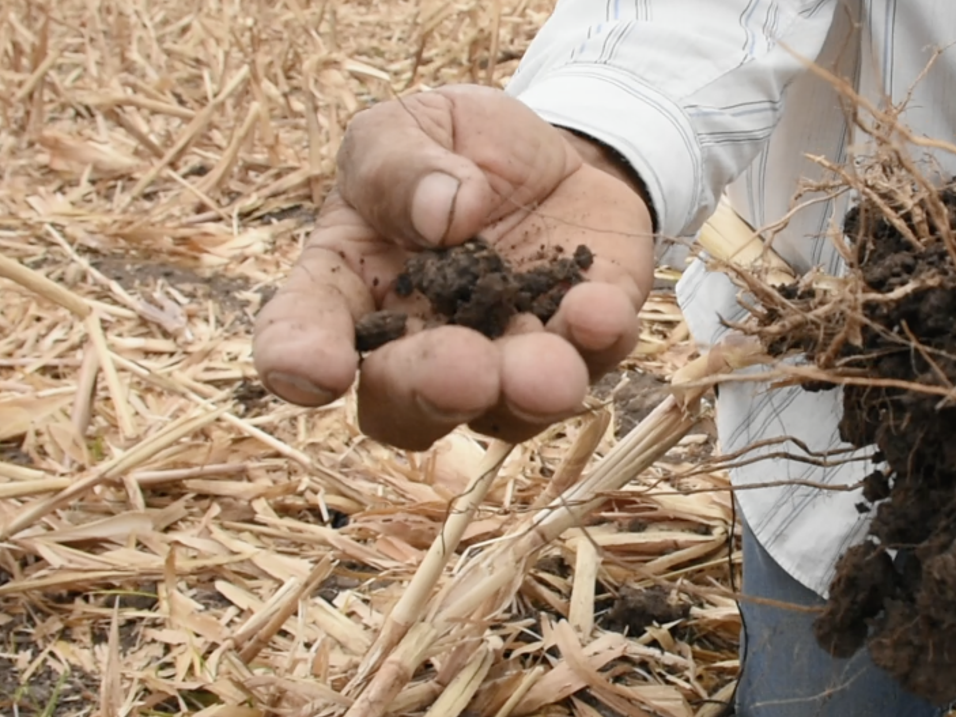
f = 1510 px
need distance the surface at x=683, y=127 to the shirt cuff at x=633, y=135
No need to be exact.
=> 3 cm
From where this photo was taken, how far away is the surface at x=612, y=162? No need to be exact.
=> 65 cm
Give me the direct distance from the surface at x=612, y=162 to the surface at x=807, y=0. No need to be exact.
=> 17 cm
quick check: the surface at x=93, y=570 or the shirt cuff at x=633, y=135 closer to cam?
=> the shirt cuff at x=633, y=135
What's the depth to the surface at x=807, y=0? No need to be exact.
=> 75 cm
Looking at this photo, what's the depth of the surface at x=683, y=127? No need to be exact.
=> 67 cm
